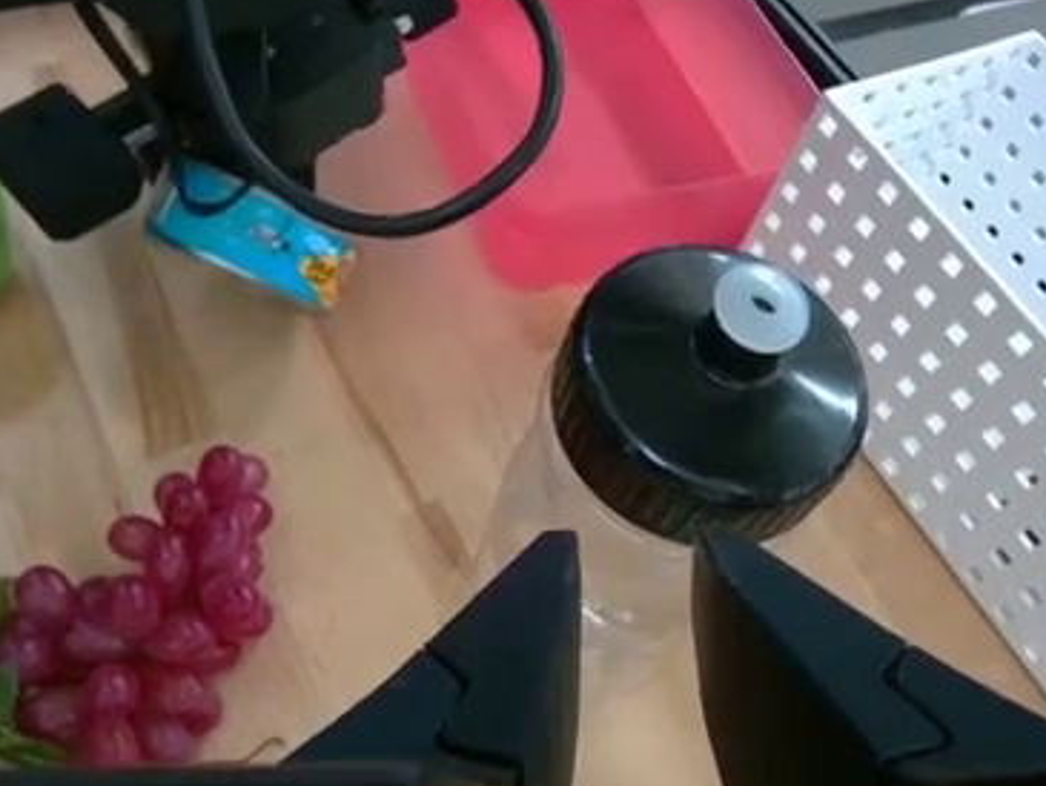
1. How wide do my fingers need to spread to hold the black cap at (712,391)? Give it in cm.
It measures about 6.4 cm.
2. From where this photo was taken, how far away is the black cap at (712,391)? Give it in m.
0.188 m from the camera.
